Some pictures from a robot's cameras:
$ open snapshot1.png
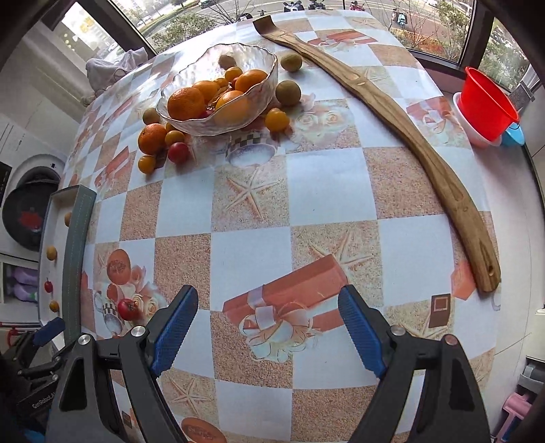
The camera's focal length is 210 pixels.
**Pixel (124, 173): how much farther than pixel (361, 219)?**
roughly 86 mm

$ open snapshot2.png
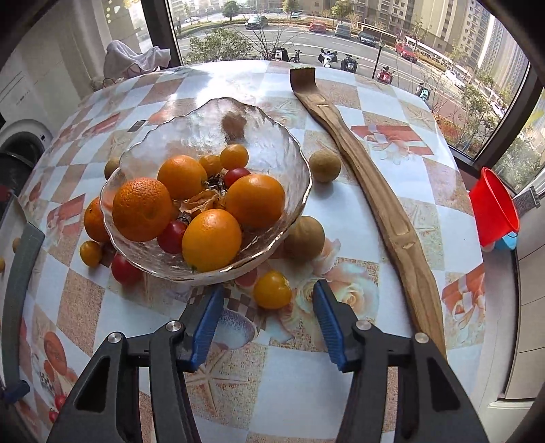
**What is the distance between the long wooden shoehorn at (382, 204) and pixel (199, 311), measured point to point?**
roughly 138 mm

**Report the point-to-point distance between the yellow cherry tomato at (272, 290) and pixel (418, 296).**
roughly 98 mm

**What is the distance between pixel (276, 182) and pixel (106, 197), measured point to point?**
roughly 107 mm

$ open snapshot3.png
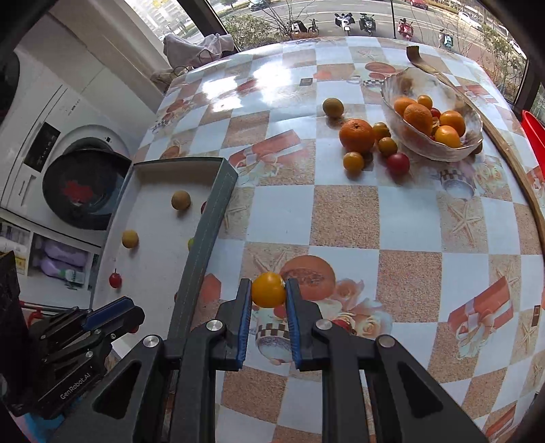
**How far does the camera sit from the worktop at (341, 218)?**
roughly 189 mm

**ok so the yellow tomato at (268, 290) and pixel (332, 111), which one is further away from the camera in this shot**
pixel (332, 111)

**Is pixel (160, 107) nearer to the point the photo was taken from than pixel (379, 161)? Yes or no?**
no

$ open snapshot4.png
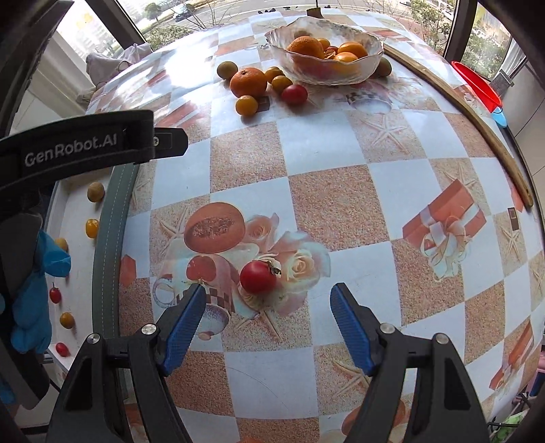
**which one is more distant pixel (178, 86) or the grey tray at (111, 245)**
pixel (178, 86)

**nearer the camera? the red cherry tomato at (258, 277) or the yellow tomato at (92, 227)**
the red cherry tomato

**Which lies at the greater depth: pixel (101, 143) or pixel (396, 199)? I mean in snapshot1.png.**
pixel (101, 143)

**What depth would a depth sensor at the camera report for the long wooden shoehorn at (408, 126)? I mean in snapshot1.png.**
roughly 134 mm

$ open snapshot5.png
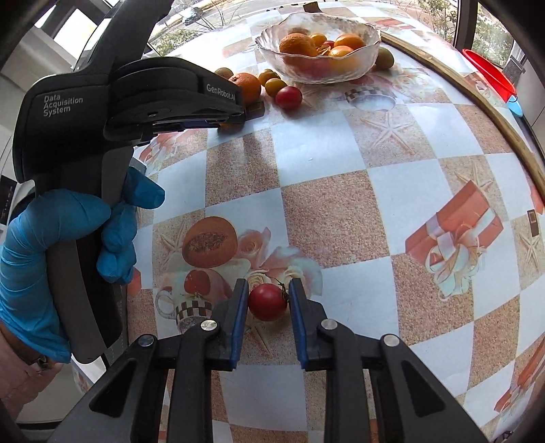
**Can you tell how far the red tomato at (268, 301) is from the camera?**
roughly 111 mm

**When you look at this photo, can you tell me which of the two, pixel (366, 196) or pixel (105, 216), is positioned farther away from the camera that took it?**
pixel (366, 196)

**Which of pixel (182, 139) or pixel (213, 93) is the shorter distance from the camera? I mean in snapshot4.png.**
pixel (182, 139)

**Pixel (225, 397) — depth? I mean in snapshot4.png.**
roughly 126 mm

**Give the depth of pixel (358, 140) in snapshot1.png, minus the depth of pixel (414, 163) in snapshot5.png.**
32 mm

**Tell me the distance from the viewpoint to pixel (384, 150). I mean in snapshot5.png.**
roughly 134 mm

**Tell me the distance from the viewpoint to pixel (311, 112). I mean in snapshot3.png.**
roughly 239 mm

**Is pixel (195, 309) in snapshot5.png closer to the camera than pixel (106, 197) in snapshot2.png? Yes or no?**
no

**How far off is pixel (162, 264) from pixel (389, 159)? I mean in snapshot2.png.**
roughly 210 mm

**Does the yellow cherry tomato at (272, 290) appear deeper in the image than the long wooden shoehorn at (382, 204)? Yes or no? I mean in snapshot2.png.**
no

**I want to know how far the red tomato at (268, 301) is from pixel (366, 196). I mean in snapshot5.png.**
roughly 95 mm

